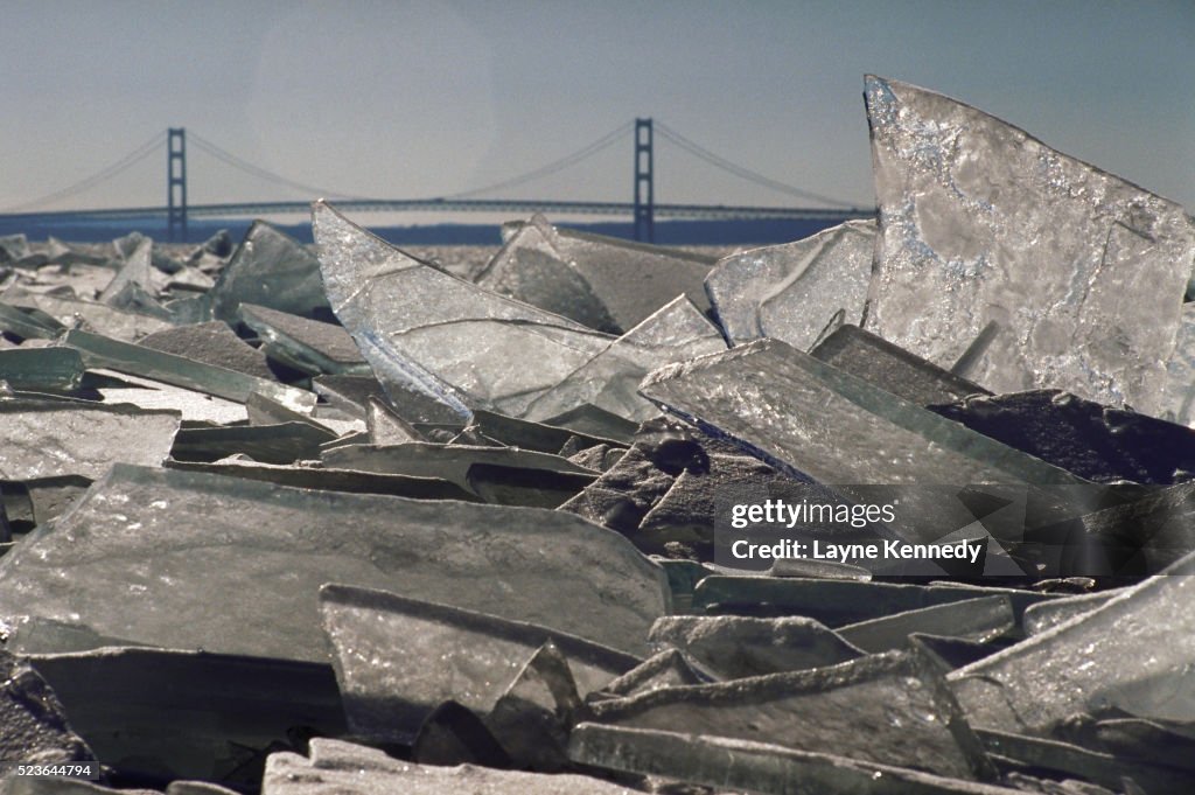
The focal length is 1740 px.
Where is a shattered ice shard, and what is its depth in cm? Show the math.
Pixel: (840, 430)
Endpoints: (654, 371), (1084, 483)
Size in the image = sqrt((1084 - 654)^2 + (483 - 371)^2) = 444 px
Actual size ≈ 72.0 cm
Depth = focal length * actual size / size in the image = 1740 * 72.0 / 444 = 282.2 cm
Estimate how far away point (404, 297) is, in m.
3.895
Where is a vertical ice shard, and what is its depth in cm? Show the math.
Pixel: (444, 327)
Endpoints: (321, 266), (558, 382)
Size in the image = sqrt((558 - 321)^2 + (382 - 266)^2) = 264 px
Actual size ≈ 57.3 cm
Depth = focal length * actual size / size in the image = 1740 * 57.3 / 264 = 377.7 cm
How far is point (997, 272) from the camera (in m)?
3.432
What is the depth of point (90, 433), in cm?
316.8
